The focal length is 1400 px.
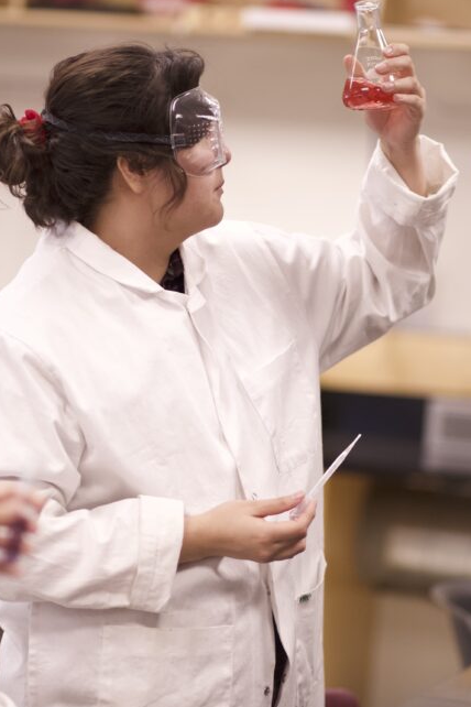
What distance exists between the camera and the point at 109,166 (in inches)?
79.7

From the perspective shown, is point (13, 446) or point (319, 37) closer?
point (13, 446)

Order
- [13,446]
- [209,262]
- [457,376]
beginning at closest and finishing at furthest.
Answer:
[13,446], [209,262], [457,376]

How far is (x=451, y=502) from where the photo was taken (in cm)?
484

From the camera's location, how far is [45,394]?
188 centimetres

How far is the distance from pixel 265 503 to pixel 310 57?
12.7 feet

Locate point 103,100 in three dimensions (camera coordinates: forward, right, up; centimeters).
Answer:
(199, -19, 36)

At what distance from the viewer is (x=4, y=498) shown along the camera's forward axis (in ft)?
3.25

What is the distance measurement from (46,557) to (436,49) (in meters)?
3.93

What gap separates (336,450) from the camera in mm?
4536

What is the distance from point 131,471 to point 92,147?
466 mm

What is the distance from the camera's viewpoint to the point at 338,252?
226 centimetres

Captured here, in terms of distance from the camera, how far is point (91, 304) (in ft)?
6.57

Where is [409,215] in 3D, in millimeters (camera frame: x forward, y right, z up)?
(2152, 268, 212)

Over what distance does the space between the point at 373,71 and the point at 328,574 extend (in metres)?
2.83

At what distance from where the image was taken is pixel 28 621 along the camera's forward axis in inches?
77.9

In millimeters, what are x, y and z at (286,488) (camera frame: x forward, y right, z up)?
(2096, 76, -200)

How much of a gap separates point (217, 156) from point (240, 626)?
26.2 inches

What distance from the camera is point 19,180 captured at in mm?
2037

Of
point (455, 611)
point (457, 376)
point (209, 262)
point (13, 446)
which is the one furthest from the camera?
point (457, 376)

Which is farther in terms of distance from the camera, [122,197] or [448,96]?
[448,96]

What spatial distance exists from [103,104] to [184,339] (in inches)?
14.0

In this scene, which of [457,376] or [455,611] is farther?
[457,376]
